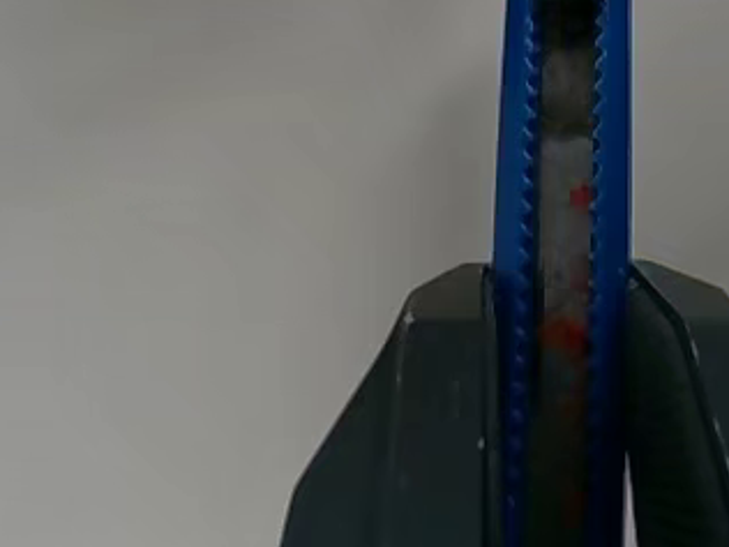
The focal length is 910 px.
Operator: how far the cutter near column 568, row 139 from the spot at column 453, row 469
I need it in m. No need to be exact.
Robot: Around 0.04 m, point to point.
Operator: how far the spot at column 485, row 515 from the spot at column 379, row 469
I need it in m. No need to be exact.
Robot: Around 0.01 m, point to point.
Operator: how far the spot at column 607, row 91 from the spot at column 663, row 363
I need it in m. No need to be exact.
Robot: Around 0.03 m, point to point.
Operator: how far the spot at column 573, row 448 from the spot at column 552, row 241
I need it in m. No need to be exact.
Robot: Around 0.02 m, point to point.
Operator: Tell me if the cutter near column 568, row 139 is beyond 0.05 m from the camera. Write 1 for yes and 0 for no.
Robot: 1
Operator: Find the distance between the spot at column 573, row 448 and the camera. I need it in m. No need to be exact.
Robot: I'd say 0.08 m.
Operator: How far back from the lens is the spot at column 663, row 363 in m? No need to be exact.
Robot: The camera is 0.07 m from the spot at column 663, row 363.
